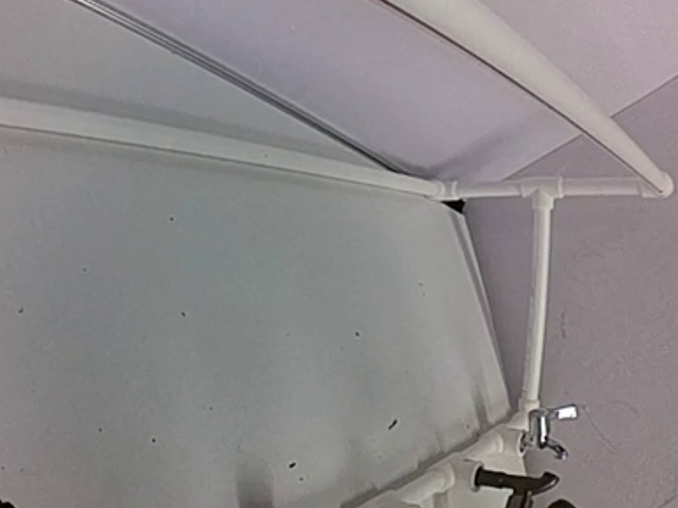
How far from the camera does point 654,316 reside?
0.81 m

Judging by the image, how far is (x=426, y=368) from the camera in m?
0.76

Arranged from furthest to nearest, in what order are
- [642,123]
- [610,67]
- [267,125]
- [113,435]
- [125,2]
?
[642,123]
[610,67]
[267,125]
[125,2]
[113,435]

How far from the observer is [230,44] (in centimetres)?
71.5

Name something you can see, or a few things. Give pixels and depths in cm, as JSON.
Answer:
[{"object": "dark grey faucet", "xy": [519, 486], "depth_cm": 60.8}]

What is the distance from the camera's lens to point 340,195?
31.27 inches

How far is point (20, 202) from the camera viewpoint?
428 millimetres

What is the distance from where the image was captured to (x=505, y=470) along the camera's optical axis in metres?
0.81

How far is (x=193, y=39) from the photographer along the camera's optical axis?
0.69 m

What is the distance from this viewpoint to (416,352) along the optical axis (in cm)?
76.2

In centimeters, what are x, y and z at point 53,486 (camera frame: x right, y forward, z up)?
(-19.2, 35.5, -16.2)

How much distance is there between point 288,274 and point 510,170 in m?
0.58

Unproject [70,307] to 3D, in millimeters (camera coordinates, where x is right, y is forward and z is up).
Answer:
(-206, 427, -42)

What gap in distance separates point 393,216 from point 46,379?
1.931 ft

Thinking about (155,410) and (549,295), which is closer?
(155,410)

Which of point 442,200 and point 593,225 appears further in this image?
point 442,200

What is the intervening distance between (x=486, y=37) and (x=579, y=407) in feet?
2.58

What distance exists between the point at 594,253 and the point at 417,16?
824 mm
